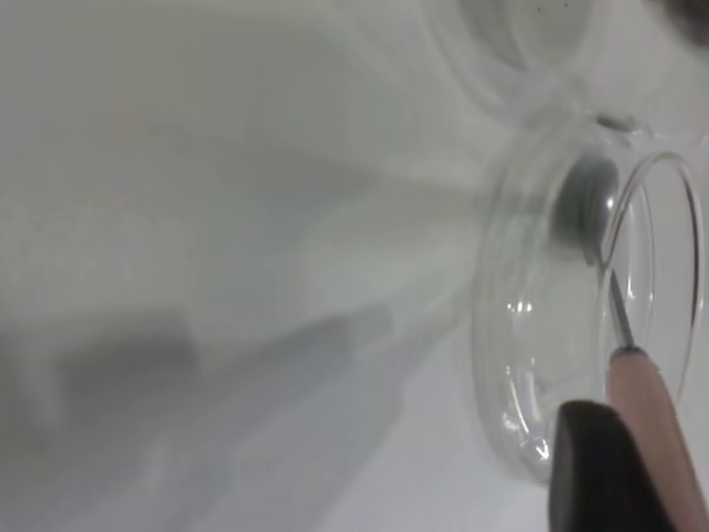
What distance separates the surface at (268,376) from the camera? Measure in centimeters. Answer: About 13.9 centimeters from the camera.
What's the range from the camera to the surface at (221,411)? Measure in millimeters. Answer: 131 millimeters or so.
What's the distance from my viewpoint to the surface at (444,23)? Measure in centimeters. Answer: 17.1 centimeters, roughly.
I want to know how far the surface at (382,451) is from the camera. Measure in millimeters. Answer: Roughly 167 millimeters.
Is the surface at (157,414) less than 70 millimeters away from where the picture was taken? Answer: No
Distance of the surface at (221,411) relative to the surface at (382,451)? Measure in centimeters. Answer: It's about 4.6 centimeters.
